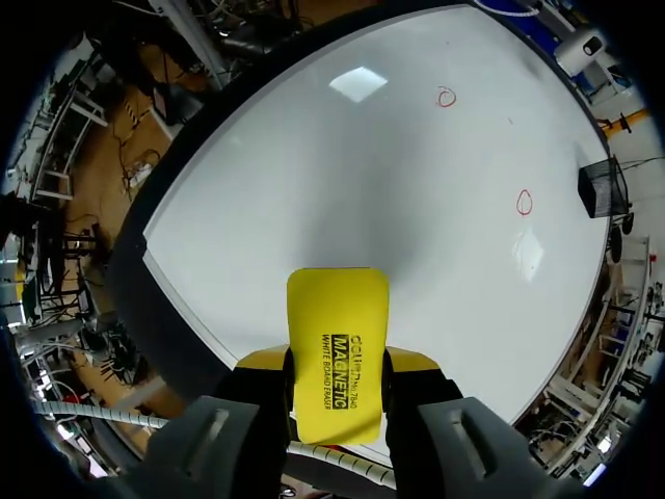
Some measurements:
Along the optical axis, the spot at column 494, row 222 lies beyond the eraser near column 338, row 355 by 98 millimetres.
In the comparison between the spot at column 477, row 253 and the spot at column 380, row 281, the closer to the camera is the spot at column 380, row 281.
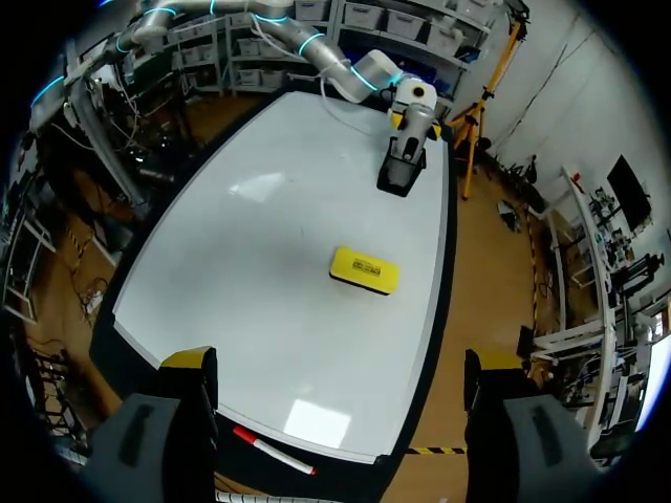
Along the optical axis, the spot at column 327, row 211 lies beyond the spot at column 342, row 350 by 102 millimetres.
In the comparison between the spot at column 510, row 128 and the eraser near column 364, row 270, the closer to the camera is the eraser near column 364, row 270.
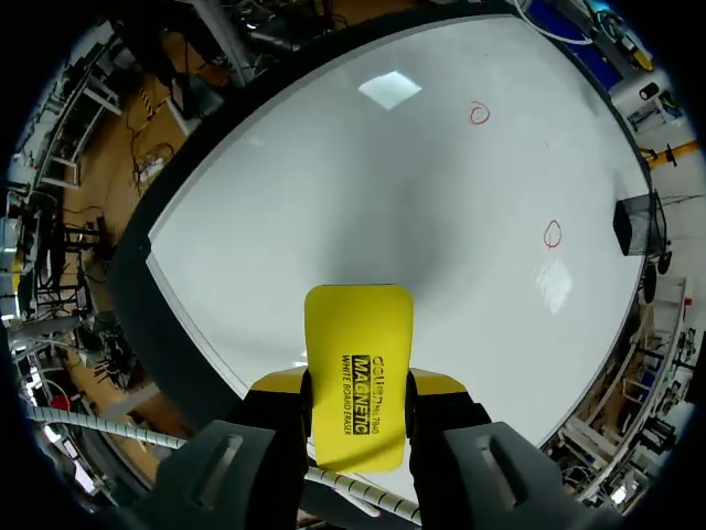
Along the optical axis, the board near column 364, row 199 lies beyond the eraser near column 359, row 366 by 100 millimetres.
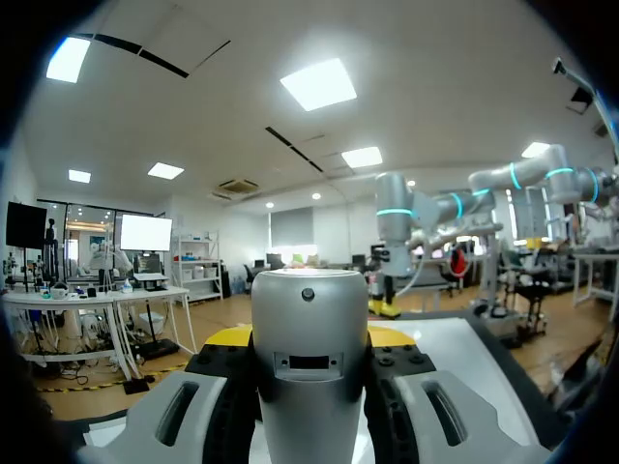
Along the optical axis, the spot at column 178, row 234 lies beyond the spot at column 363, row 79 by 2504 millimetres.
